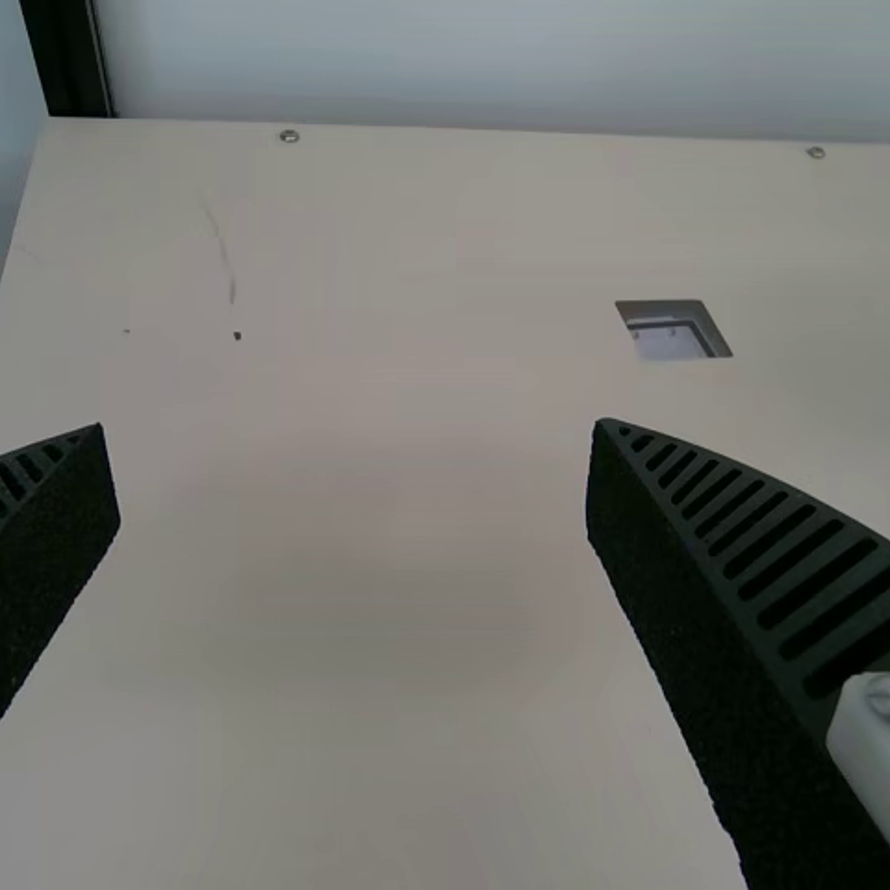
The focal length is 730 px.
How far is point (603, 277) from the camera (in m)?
0.468
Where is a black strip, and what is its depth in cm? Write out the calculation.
Position in the image: (65, 32)
Edge pixels: (38, 64), (102, 52)
Size in the image = √((102 - 38)² + (64 - 52)²) = 65 px
Real size ≈ 4.2 cm
Distance from the camera = focal length · real size / size in the image = 730 · 4.2 / 65 = 47.2 cm
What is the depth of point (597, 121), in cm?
61.1
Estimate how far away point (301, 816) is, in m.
0.258
